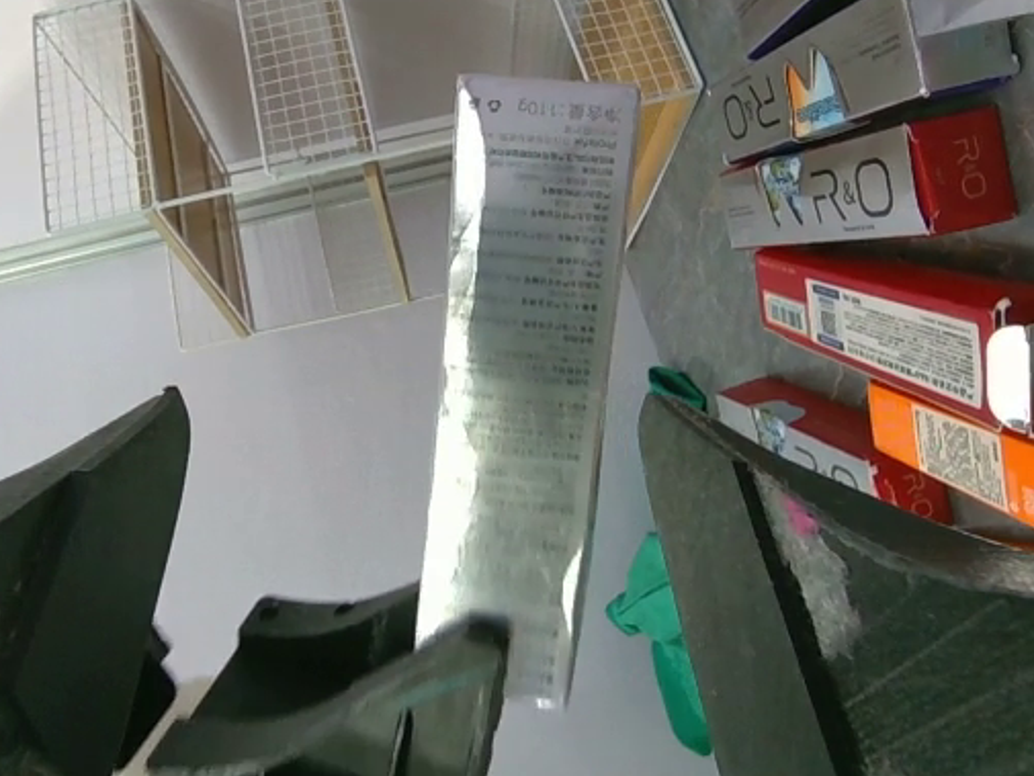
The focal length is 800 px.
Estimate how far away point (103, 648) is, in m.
0.107
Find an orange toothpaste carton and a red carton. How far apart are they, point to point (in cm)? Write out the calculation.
Orange toothpaste carton: at (1030, 480), depth ≈ 31.2 cm
Red carton: at (981, 347), depth ≈ 31.4 cm
Offset across the image ≈ 5.5 cm
Depth offset = 31.4 − 31.2 = 0.2 cm
Total distance = √(offset across the image² + depth offset²) = √(5.5² + 0.2²) = 5.5 cm
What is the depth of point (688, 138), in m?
0.633
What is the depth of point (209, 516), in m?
0.872
